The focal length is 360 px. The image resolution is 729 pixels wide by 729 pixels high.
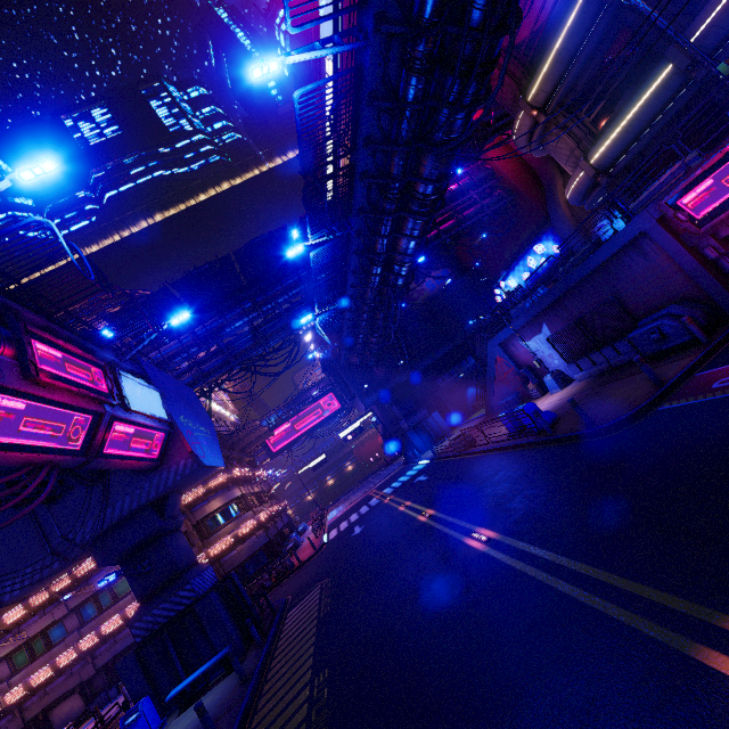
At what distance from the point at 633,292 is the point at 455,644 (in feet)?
48.2

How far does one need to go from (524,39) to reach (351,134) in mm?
14074

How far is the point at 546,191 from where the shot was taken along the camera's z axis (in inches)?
1230

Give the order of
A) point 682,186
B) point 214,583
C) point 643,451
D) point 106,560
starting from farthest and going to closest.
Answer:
point 214,583, point 106,560, point 682,186, point 643,451

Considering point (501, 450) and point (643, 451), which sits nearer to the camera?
point (643, 451)

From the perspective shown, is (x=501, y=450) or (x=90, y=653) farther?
(x=90, y=653)

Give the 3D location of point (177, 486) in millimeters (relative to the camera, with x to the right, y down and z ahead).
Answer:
(-8747, 5716, 17016)

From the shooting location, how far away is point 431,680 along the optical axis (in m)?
6.36

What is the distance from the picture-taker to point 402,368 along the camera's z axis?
129ft

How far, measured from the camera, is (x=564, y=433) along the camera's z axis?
43.0 ft

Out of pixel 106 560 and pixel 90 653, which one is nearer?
pixel 106 560

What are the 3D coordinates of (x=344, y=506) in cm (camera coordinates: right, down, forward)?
(-241, 1716, 4409)

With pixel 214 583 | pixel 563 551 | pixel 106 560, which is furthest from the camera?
pixel 214 583

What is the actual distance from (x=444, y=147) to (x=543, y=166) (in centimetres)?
2490

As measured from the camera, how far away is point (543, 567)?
714 cm

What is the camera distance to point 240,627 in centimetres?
1600

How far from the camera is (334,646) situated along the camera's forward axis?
1023 centimetres

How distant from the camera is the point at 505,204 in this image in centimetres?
3325

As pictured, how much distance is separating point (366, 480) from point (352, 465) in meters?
18.3

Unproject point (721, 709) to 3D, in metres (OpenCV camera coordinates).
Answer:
(3.34, 3.22, 3.40)

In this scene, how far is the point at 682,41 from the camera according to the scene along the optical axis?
34.4 ft

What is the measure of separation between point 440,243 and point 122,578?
37424 millimetres

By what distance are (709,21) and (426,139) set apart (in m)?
10.4
